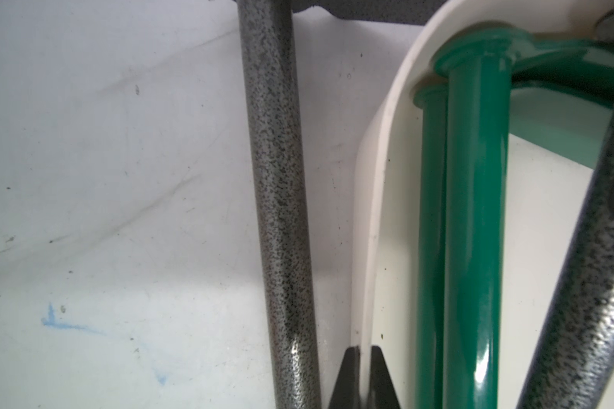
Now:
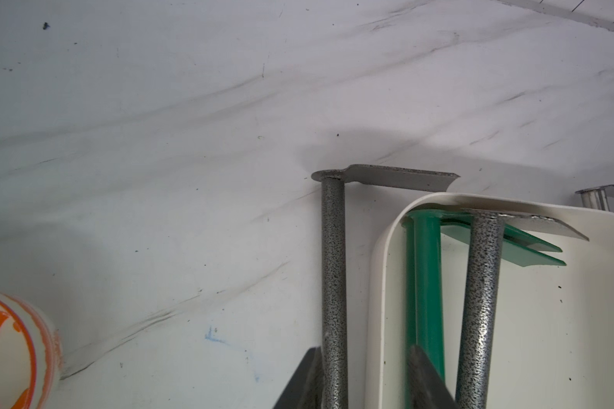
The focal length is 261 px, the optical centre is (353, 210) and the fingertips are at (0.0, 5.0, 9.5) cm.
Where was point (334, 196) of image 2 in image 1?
[265, 20]
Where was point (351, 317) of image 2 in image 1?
[324, 274]
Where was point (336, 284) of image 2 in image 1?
[284, 218]
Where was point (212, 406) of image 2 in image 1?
out of view
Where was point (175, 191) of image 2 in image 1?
out of view
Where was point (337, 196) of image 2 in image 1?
[272, 21]
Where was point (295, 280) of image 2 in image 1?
[213, 213]
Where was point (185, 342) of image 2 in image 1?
[2, 334]
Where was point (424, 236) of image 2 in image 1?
[474, 106]
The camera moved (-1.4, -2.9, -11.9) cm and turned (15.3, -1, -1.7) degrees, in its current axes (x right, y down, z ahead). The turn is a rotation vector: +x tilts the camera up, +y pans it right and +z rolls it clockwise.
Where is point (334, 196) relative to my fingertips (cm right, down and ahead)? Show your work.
Same point in image 1: (265, 20)
Lens distortion: small
Corrected for the turn = (265, 20) rotated by (-15.3, 1, 1.7) degrees = (286, 110)
Parallax in y = 110 - 196 = -86 px
Pixels from centre = 110 - 210 = -100 px
Depth = (focal length * move down - pixels from centre * move ahead) / parallax = (261 * (-2.9) - (-100) * (-11.9)) / (-86) = (-756.9 - 1190) / (-86) = -1946.9 / (-86) = 22.6 cm
Right of the camera = (x - centre x) * depth / focal length = (334 - 353) * 22.6 / 261 = -1.6 cm
Down from the camera = (y - centre y) * depth / focal length = (196 - 210) * 22.6 / 261 = -1.2 cm
From the fingertips = (right, down, depth) - fingertips = (-1.6, -1.2, 22.6) - (0.0, 5.0, 9.5) = (-1.6, -6.2, 13.1) cm
Between the fingers? no
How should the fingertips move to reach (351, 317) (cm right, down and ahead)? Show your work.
Same point in image 1: (324, 274)
Lens distortion: small, but non-square pixels can throw off triangulation
Depth by eye: about 24.8 cm
Right of the camera: about -0.1 cm
Down from the camera: about 9.5 cm
From the fingertips = (right, down, depth) - fingertips = (-0.1, 9.5, 24.8) - (0.0, 5.0, 9.5) = (-0.1, 4.5, 15.3) cm
Between the fingers? no
